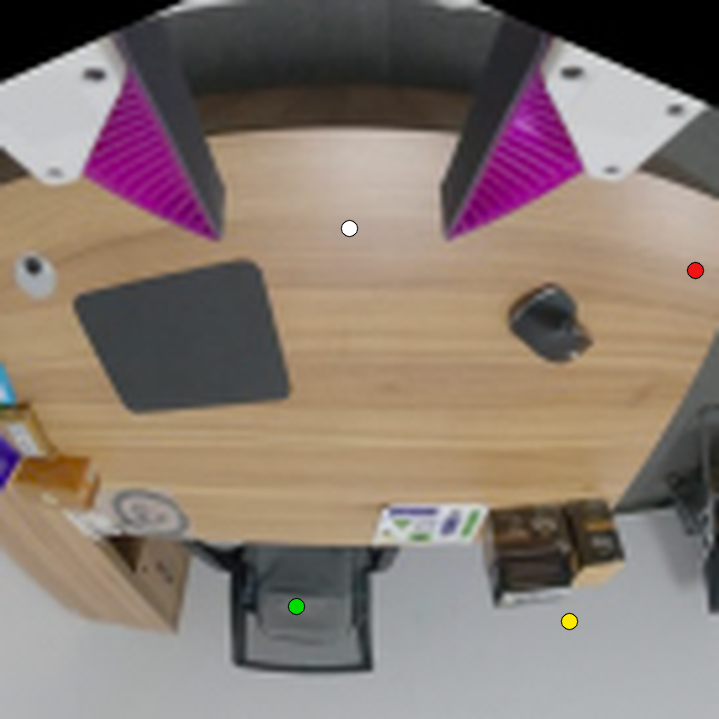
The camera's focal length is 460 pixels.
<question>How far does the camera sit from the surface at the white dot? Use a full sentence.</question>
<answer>The z-distance from the camera to the surface at the white dot is 46.4 cm.</answer>
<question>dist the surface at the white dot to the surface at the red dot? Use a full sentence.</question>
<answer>The vector from the surface at the white dot to the surface at the red dot has a length of 45.5 cm.</answer>
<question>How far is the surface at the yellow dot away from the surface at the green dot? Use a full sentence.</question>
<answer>The direct distance between the surface at the yellow dot and the surface at the green dot works out to 137.9 cm.</answer>
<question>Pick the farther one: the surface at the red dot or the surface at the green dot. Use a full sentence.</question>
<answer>Of the surface at the red dot and the surface at the green dot, the more remote from the camera is the surface at the green dot.</answer>
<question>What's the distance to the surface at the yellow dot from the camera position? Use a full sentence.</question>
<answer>The camera is separated from the surface at the yellow dot by 168.2 cm.</answer>
